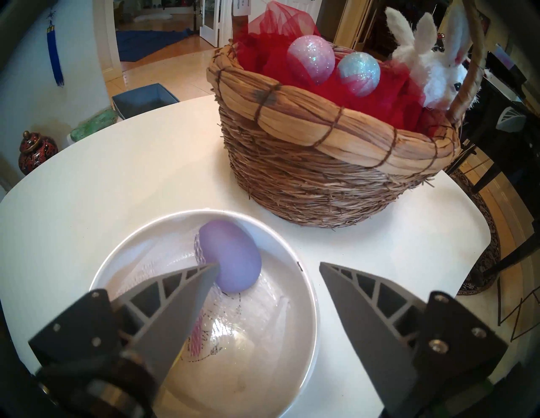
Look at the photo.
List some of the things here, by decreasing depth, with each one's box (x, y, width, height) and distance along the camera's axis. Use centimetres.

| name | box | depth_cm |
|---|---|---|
| blue rug | [116, 28, 78, 34] | 246.2 |
| blue storage bin | [112, 83, 67, 36] | 116.3 |
| red tulle fabric | [234, 1, 190, 130] | 17.8 |
| glittery egg | [337, 52, 44, 45] | 15.7 |
| white plush bunny | [385, 0, 86, 110] | 14.7 |
| white bowl | [90, 209, 229, 209] | 14.5 |
| glittery egg | [287, 35, 48, 50] | 14.1 |
| brown wicker basket | [207, 0, 279, 228] | 13.4 |
| purple egg | [199, 220, 63, 73] | 13.1 |

